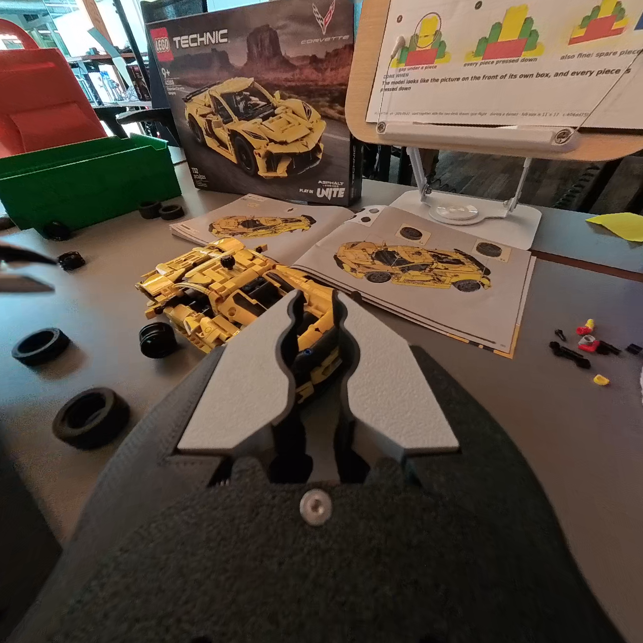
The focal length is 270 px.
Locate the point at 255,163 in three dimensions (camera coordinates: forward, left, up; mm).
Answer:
(525, 129, 307)

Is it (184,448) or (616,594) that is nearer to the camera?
(184,448)

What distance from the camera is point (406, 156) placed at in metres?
1.51

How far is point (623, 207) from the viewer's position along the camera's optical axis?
1.80 metres

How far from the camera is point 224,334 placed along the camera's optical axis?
0.729ft

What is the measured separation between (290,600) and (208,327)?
0.701ft

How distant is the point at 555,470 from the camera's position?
179 mm

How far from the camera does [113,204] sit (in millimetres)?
531

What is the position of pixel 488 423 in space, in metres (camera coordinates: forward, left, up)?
(0.069, -0.043, -0.026)

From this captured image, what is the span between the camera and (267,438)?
6.8 centimetres

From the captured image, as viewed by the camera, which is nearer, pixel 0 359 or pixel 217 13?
pixel 0 359

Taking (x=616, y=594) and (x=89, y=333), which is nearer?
(x=616, y=594)

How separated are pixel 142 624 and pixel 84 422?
9.93 inches

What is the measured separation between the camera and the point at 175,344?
10.90 inches

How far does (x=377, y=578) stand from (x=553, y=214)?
0.57 meters

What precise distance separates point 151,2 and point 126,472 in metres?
1.69

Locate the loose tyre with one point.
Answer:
(91, 416)

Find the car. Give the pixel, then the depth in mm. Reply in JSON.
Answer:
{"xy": [229, 296], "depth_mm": 232}

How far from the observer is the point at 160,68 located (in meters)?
0.49
